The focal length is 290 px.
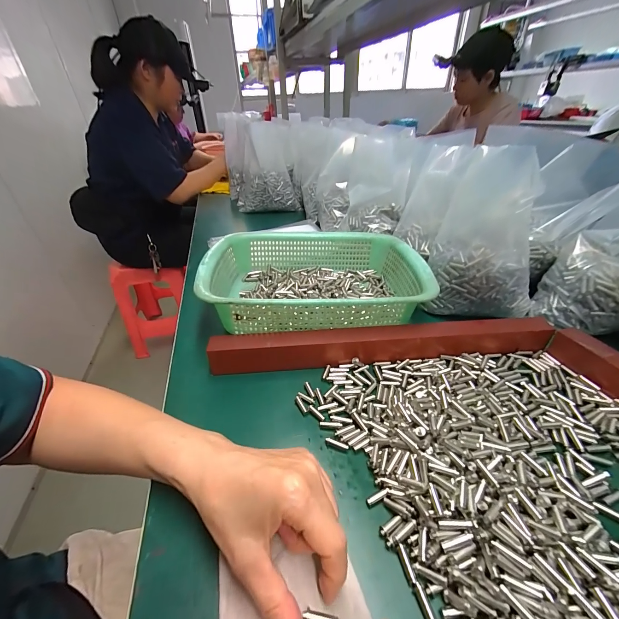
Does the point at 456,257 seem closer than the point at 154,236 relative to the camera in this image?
Yes

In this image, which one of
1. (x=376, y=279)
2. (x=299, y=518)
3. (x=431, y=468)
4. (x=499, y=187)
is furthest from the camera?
(x=376, y=279)

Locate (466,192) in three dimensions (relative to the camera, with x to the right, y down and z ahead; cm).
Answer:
(20.3, -15.0, 37.3)

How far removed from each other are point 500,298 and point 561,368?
3.98 inches

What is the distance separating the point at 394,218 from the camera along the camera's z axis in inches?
21.32

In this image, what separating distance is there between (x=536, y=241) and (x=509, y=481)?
13.36 inches

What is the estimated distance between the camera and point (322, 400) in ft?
0.975

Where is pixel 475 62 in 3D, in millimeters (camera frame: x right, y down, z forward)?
(592, -879, 1031)

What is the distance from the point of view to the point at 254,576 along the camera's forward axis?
16.3 centimetres

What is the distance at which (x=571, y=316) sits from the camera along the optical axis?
1.211 ft

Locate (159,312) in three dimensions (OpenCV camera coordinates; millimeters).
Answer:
(-895, 21, 1731)

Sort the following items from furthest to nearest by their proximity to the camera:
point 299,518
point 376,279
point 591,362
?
point 376,279 > point 591,362 > point 299,518

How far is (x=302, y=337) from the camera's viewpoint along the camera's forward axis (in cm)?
33.0

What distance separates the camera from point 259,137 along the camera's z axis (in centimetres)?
84.7

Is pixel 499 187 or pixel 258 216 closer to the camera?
pixel 499 187

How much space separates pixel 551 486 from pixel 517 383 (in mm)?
111

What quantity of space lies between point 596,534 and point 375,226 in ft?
1.520

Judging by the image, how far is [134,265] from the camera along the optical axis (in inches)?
48.47

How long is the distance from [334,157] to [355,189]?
138 mm

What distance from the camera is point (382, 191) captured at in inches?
20.43

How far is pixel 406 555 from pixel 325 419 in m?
0.114

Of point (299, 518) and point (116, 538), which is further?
point (116, 538)

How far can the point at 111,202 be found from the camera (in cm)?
108.4
